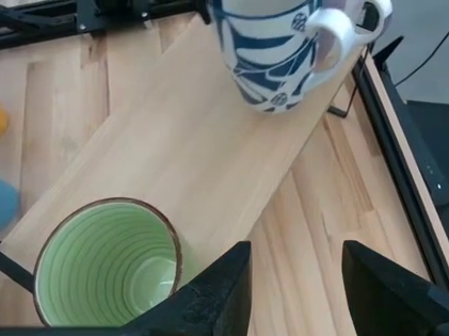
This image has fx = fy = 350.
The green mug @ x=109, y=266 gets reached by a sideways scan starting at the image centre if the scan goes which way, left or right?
left

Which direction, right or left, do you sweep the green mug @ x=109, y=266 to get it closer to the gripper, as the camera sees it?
right

